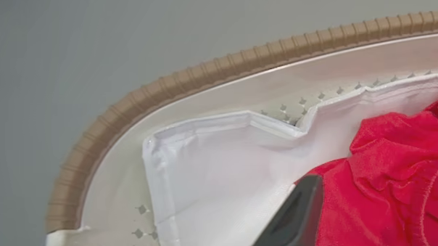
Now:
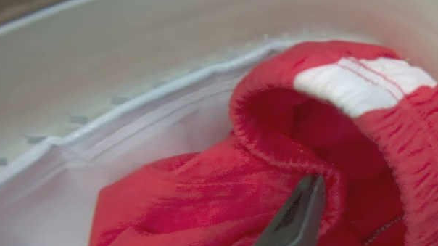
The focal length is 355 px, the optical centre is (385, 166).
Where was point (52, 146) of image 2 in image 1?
[365, 90]
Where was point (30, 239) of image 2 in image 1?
[326, 132]
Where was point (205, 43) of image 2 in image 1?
out of view
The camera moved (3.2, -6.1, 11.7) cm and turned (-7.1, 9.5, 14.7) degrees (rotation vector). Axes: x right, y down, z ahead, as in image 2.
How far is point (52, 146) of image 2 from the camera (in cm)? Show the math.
Same point in image 1: (365, 90)
Lens distortion: too large to triangulate
Estimated depth ≈ 10.0 cm
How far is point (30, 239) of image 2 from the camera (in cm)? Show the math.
Same point in image 1: (326, 132)
Lens distortion: too large to triangulate
Estimated depth ≈ 11.3 cm
